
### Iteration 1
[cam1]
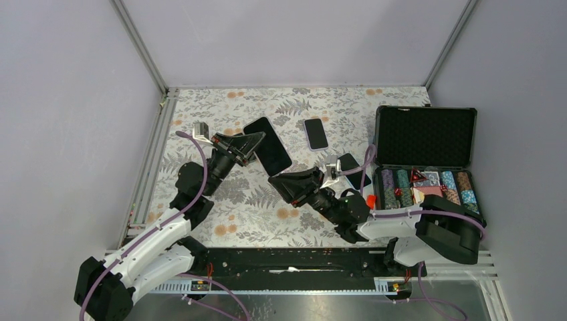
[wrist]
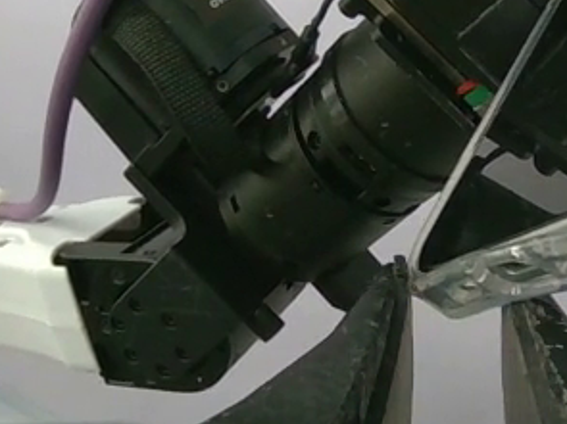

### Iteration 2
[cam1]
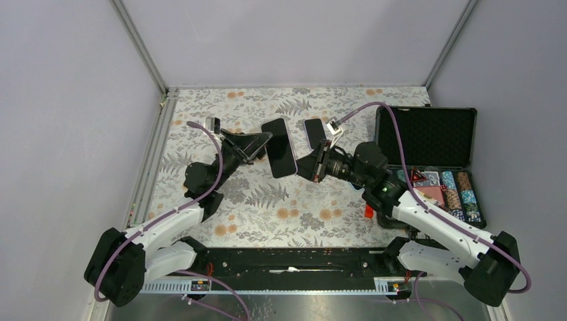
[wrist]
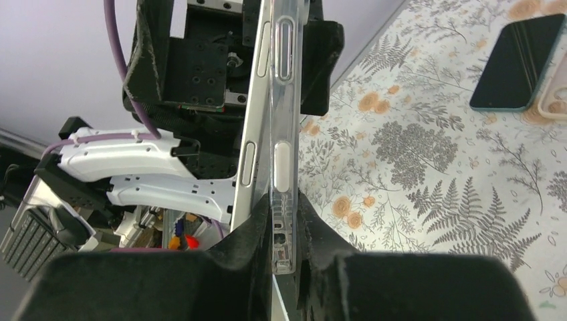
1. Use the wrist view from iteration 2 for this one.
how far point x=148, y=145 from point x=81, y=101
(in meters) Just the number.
0.407
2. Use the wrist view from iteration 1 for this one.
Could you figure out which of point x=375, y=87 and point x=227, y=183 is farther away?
point x=227, y=183
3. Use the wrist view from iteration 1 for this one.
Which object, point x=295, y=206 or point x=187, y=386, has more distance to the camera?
point x=187, y=386
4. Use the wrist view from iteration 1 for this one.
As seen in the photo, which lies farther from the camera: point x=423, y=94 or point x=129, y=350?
point x=129, y=350
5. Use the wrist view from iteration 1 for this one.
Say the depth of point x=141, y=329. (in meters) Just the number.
0.311
